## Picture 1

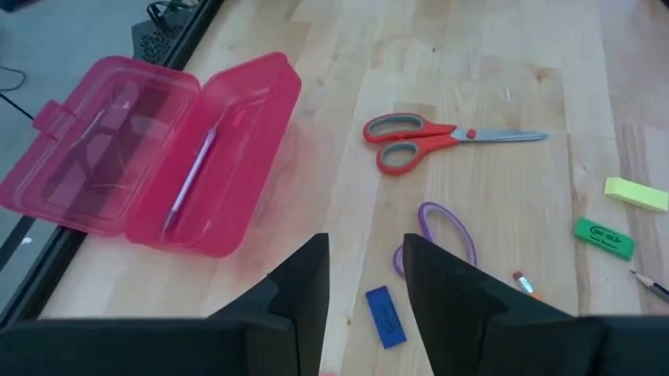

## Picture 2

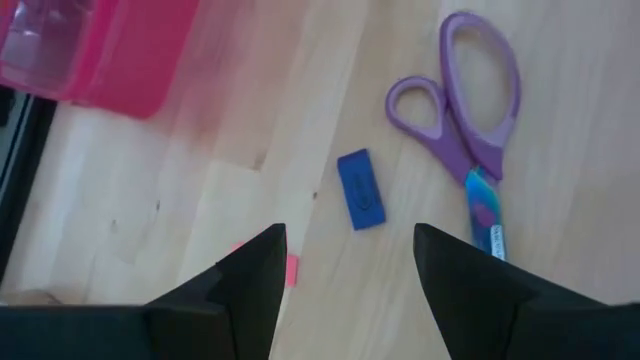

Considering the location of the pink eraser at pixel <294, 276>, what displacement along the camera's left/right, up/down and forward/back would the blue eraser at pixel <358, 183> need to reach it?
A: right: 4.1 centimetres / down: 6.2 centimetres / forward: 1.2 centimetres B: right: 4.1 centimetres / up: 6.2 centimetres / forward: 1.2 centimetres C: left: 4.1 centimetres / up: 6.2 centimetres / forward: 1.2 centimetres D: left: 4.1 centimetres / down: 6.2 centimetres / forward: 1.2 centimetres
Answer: D: left: 4.1 centimetres / down: 6.2 centimetres / forward: 1.2 centimetres
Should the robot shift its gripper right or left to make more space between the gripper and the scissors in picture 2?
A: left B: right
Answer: A: left
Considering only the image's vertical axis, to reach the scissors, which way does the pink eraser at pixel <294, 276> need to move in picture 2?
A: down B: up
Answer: B: up
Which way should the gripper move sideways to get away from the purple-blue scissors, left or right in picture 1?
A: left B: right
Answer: A: left
